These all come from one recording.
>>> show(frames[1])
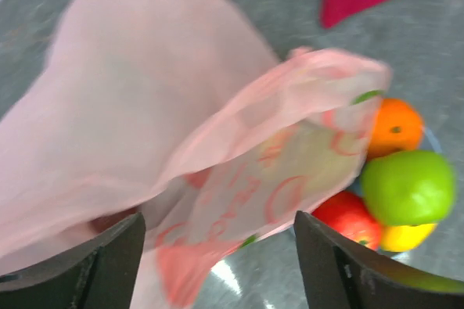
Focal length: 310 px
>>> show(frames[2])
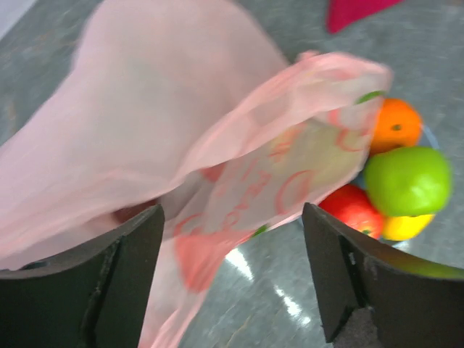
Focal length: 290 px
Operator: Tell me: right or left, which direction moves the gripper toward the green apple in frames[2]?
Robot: right
